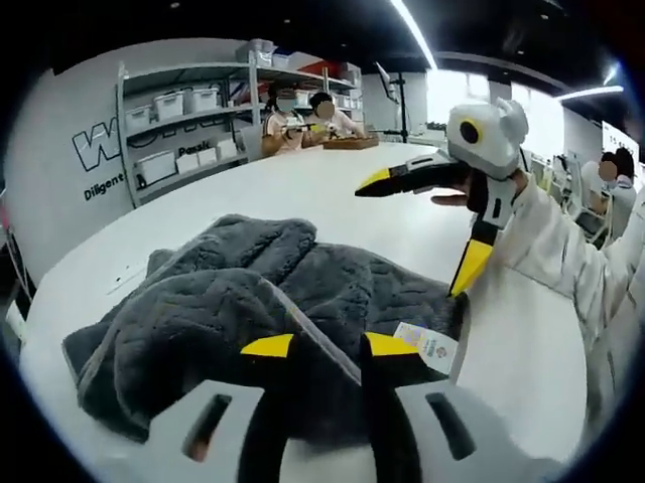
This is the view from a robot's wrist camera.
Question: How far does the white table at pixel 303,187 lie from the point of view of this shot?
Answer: Approximately 505 mm.

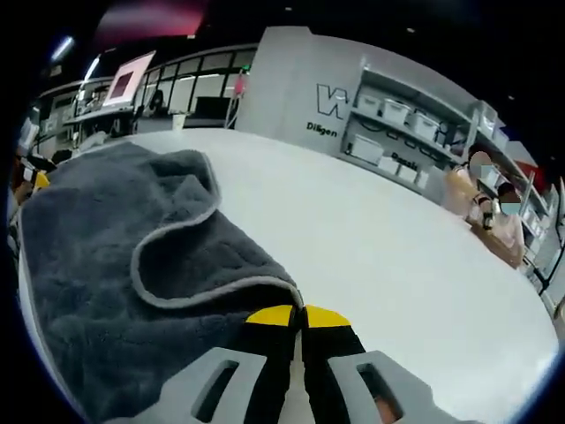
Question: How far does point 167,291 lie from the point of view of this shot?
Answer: Approximately 108 mm.

